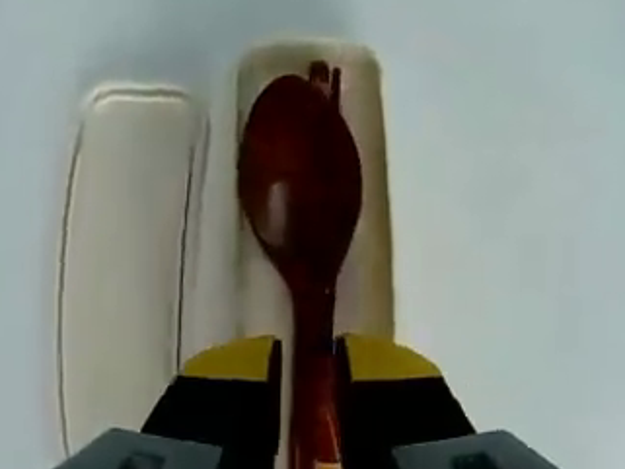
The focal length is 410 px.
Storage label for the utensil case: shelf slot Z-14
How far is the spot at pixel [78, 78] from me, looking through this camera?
~5.8 inches
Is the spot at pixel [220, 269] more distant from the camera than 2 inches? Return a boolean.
true
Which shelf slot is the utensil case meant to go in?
The utensil case goes in shelf slot Z-14.
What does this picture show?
A gripper is around the handle of a dark reddish-brown spoon lying over a fork in a long pale case, with another long pale piece beside it on a white surface.
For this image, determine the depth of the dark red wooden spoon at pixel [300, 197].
~4.8 inches
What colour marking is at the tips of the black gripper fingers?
Yellow tips
